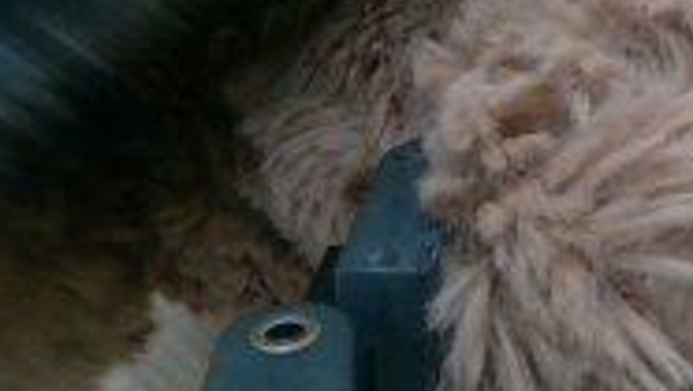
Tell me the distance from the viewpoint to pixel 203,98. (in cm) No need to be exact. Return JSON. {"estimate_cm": 12}
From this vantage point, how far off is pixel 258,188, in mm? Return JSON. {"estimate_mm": 110}
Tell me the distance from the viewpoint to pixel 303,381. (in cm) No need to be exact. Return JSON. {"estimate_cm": 7}
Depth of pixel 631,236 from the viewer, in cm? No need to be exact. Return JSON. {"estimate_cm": 7}
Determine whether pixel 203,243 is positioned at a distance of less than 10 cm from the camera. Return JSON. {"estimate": false}
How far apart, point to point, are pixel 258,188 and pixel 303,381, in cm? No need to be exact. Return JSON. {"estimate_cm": 5}
